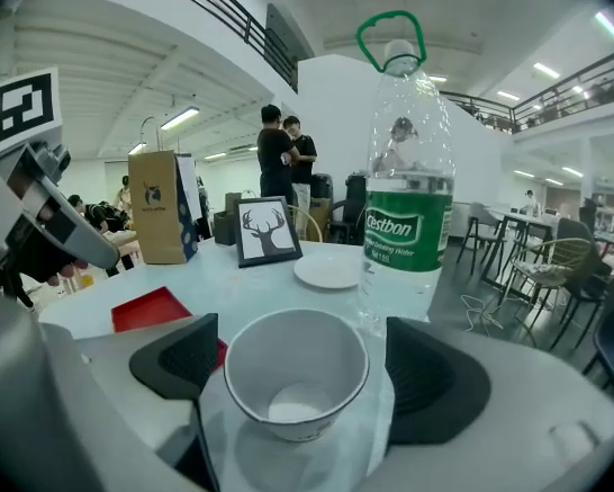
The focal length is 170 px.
1. distance camera pixel <215, 173>
Use m. Number only.
4.49
2. For this photo, is pixel <172, 246> or pixel <292, 90> closer to the camera?
pixel <172, 246>
3. the camera and pixel <315, 88> less than 4.3 m apart?
yes
